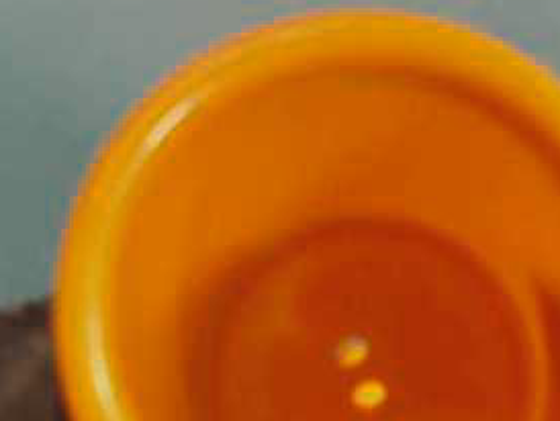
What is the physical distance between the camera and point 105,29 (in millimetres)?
272

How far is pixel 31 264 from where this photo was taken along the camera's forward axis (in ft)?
0.863

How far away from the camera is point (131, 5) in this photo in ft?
0.895

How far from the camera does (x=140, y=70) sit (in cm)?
27.0

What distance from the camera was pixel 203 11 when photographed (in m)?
0.272
